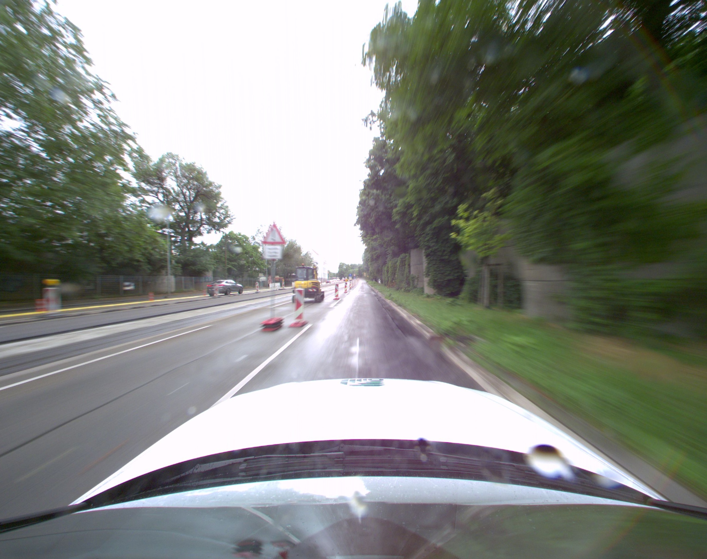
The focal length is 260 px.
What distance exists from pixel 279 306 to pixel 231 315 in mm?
3753

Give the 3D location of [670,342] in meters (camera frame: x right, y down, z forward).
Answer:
(5.09, 1.04, 4.32)

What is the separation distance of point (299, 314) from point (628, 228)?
8326 millimetres

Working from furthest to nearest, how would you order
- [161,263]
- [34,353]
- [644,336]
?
1. [161,263]
2. [34,353]
3. [644,336]

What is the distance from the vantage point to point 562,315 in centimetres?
604

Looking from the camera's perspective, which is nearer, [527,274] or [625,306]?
[625,306]

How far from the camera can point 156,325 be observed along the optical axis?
9.59 m

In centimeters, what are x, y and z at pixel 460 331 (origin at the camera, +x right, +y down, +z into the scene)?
(262, 135, 681)

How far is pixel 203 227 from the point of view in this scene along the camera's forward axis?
45.3 m

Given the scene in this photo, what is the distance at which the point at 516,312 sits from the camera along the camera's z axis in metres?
8.40

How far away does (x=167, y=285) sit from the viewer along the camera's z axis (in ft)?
124

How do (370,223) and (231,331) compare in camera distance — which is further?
(370,223)

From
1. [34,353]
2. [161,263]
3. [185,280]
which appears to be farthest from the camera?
[185,280]

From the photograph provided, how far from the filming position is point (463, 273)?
15.5 metres

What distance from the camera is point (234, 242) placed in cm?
6014

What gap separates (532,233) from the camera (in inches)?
260

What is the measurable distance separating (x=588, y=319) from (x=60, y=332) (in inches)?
550

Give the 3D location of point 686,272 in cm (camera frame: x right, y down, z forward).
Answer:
(480, -7, 388)

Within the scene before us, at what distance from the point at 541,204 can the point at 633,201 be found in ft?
6.28

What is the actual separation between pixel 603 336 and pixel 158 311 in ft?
54.4

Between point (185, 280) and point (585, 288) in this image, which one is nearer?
point (585, 288)

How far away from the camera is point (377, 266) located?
177 ft

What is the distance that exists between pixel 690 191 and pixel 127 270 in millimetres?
43260
